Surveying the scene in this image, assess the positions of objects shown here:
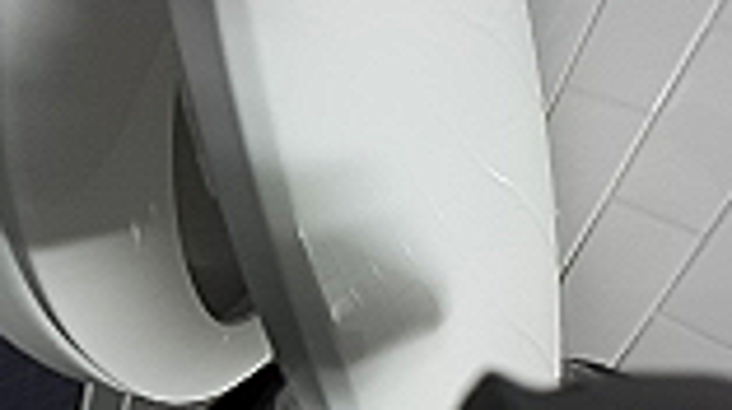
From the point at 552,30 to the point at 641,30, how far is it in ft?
0.23

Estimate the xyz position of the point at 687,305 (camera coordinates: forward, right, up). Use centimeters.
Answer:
(37.8, 28.5, -8.9)

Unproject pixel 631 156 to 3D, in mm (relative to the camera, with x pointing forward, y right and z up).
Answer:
(379, 235, 43)

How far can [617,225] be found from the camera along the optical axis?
392 mm

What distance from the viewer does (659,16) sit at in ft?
1.18

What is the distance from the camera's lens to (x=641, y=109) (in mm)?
372

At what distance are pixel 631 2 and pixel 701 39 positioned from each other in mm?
62

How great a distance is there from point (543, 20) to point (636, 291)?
265 millimetres

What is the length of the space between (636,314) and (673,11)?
0.869 feet

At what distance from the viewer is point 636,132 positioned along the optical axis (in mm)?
376

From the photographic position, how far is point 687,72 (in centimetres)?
35.6

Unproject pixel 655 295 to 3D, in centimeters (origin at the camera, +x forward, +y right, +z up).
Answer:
(38.8, 26.2, -8.3)

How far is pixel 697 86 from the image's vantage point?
0.35 metres

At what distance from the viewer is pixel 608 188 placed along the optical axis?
39.1cm

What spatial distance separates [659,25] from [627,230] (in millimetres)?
176

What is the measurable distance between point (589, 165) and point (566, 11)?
141 mm

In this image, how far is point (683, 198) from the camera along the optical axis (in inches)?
14.51

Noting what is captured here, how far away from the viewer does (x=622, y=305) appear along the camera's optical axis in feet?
1.31
